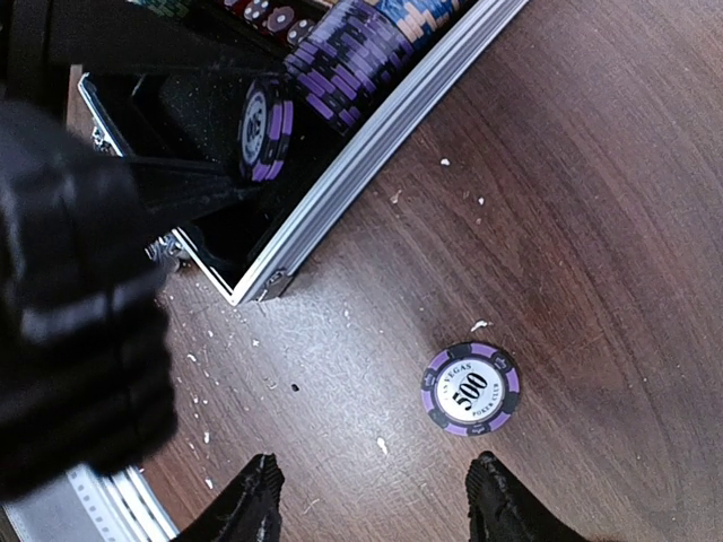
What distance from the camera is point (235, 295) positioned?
14.2cm

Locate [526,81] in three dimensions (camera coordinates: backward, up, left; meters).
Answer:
(-0.138, 0.078, -0.067)

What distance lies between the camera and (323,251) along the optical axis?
0.166m

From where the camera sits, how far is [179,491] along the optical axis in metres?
0.200

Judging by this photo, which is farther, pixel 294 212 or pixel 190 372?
pixel 190 372

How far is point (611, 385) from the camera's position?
12.8 cm

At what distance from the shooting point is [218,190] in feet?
0.391

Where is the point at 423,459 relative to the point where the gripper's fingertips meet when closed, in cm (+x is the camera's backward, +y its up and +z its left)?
(-6.0, -2.9, -2.3)

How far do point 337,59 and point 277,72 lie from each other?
21mm

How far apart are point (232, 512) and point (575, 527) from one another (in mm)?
156

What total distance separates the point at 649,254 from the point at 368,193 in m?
0.119

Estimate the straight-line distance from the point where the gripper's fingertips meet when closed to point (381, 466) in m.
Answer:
0.075

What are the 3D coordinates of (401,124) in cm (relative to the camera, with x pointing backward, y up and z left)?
(-13.7, 5.4, -1.3)

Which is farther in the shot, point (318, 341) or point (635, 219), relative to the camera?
point (318, 341)

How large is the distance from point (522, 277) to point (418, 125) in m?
0.075

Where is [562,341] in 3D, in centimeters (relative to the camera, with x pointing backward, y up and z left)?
(-13.5, -2.9, -7.6)

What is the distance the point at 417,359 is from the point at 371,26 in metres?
0.128

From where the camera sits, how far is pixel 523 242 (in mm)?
140

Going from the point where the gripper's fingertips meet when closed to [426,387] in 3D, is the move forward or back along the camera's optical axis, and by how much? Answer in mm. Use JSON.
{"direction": "forward", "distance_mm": 57}

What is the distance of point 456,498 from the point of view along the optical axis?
0.147 meters

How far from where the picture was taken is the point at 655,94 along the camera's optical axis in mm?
119

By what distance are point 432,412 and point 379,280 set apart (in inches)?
2.33

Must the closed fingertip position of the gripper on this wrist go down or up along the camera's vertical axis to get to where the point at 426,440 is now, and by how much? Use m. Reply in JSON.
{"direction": "down", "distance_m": 0.019}

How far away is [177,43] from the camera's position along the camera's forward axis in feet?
0.262
